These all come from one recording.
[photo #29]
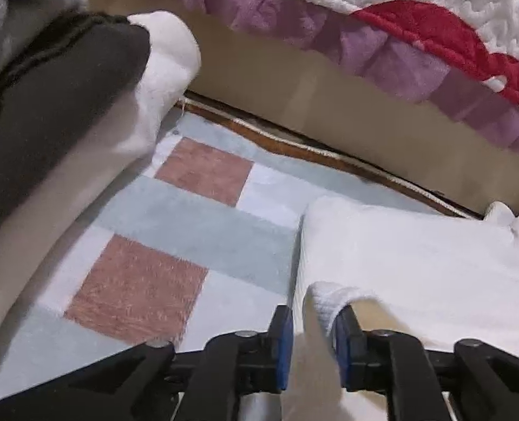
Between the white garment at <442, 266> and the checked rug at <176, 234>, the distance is 0.197 metres.
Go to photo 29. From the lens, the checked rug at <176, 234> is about 0.278 metres away.
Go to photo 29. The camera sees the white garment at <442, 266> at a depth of 0.282 metres.
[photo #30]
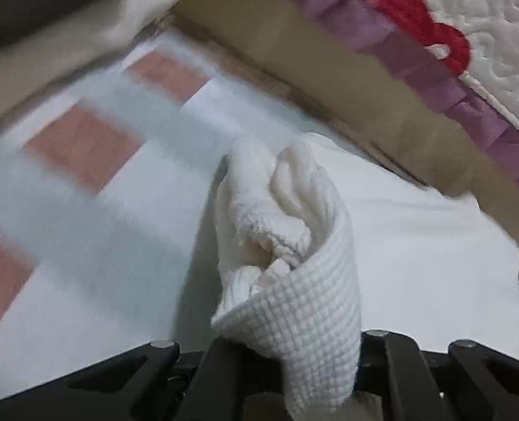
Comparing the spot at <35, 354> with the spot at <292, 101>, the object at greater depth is the spot at <292, 101>.
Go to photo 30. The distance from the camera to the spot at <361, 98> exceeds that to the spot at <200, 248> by 0.169 metres.
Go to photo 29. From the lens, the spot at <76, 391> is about 0.070 metres away.
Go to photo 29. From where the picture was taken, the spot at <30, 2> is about 0.169 metres away.
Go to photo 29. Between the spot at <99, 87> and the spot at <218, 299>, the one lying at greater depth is the spot at <218, 299>.
